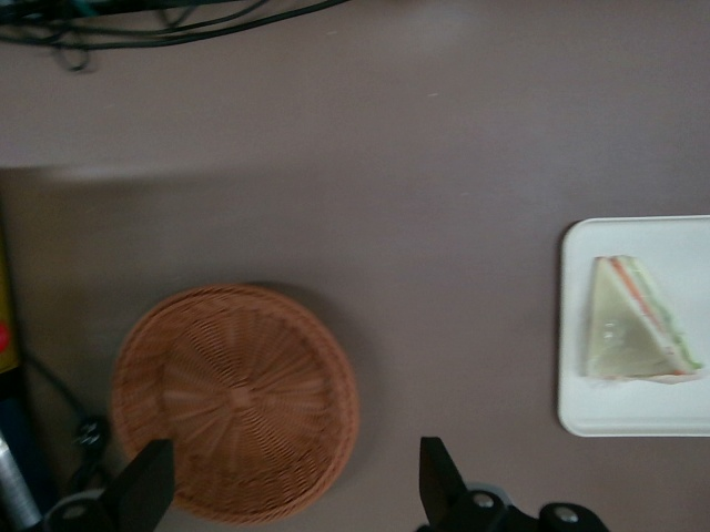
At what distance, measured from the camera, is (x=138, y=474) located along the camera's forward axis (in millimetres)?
117

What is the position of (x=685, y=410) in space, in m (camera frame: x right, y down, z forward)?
(0.400, 0.170, 0.524)

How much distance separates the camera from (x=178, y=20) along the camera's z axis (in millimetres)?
515

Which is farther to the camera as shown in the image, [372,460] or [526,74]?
[372,460]

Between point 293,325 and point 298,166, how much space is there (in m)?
0.193

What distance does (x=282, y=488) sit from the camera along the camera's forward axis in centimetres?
51.9

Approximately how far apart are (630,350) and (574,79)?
333mm

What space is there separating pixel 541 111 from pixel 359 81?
0.219m

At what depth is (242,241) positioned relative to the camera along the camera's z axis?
539mm

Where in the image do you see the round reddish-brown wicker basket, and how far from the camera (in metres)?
(233, 399), 0.538 metres

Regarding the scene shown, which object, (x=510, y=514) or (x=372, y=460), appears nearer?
(x=510, y=514)

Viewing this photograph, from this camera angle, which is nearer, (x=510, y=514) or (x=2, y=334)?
(x=510, y=514)

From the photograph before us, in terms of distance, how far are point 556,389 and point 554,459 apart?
0.297ft

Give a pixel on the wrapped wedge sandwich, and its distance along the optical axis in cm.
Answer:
(637, 320), 51.9 cm

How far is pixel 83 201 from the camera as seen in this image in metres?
0.541

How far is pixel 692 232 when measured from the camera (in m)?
0.509

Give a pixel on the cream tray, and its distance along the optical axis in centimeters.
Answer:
(688, 410), 52.3 centimeters

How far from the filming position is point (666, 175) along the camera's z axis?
0.505 m

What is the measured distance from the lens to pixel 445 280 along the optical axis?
20.86 inches

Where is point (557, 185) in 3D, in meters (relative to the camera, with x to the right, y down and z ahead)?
(0.239, -0.103, 0.514)
